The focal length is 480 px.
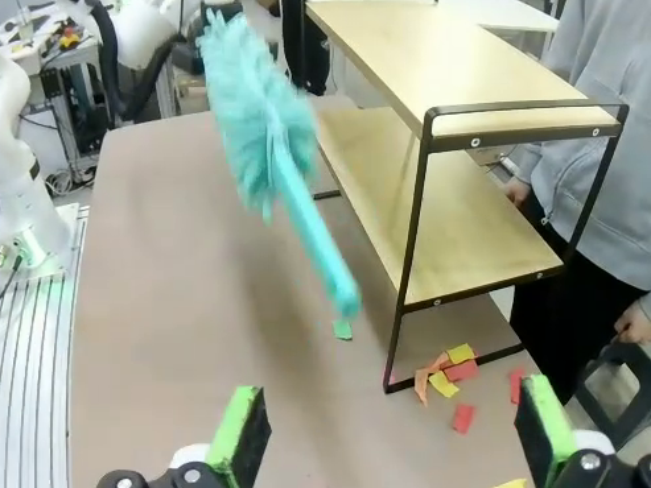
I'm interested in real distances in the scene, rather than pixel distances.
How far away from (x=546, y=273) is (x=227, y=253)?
1.537 feet

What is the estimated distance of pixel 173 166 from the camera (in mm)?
930

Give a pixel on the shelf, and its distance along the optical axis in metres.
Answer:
(456, 66), 0.403 metres

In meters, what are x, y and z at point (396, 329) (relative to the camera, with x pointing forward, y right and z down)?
(0.442, 0.066, 0.079)

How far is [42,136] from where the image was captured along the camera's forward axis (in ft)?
7.218

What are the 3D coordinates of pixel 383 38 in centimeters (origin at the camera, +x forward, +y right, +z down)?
(46.4, 5.8, -21.2)

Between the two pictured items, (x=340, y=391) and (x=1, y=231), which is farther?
(x=1, y=231)

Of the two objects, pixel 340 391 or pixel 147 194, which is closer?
pixel 340 391

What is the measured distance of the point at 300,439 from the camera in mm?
503

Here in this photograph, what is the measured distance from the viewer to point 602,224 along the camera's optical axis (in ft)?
1.948

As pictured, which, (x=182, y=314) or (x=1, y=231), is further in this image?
(x=1, y=231)

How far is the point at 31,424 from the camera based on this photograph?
0.661m

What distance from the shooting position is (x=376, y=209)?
0.532 meters

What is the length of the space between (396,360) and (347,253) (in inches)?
7.78

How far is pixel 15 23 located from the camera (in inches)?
89.70

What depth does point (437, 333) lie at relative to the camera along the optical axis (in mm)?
595

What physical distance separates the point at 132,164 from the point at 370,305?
24.40 inches

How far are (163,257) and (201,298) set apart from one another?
0.119m
